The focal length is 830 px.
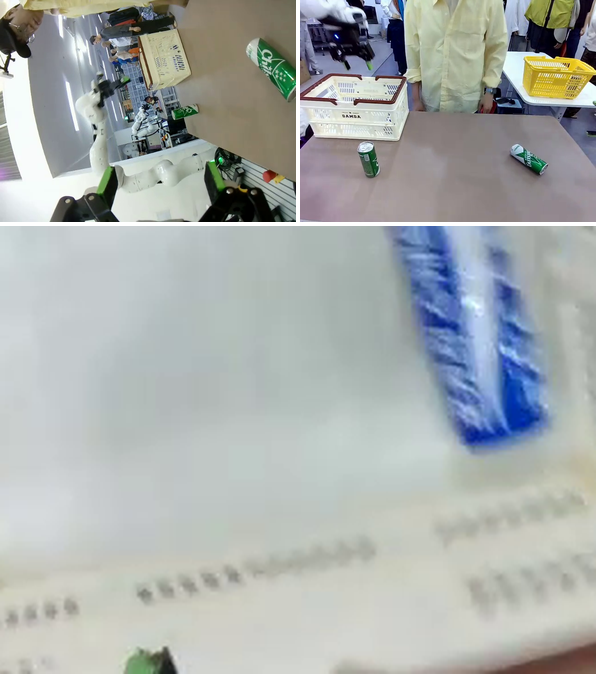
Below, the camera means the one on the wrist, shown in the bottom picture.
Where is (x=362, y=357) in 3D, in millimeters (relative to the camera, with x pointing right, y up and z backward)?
(33, 48, -427)

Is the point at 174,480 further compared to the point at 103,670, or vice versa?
the point at 174,480

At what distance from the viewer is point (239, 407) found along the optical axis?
1.411 feet

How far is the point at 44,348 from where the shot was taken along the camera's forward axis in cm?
41.9

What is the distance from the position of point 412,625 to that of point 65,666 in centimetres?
14.4

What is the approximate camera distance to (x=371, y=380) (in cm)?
43.0

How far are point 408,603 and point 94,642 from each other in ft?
0.444

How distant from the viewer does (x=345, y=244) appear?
0.413 m

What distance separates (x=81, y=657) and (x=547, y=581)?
0.196m

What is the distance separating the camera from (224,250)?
1.348 ft

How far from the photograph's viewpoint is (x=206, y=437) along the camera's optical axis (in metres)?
0.433

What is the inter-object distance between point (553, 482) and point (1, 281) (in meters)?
0.311

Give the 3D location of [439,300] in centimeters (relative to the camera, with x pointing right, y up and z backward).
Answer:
(7.2, 7.6, -41.2)

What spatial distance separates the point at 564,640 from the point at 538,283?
21.0 cm

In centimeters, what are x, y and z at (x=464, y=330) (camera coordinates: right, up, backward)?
(8.5, 6.1, -41.2)

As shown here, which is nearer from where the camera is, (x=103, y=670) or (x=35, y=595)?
(x=103, y=670)

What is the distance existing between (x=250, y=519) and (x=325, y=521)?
4.1 cm

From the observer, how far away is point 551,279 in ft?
1.343

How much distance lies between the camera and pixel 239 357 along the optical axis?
1.392ft

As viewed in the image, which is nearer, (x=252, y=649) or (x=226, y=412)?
(x=252, y=649)

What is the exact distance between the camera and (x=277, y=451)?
17.20 inches
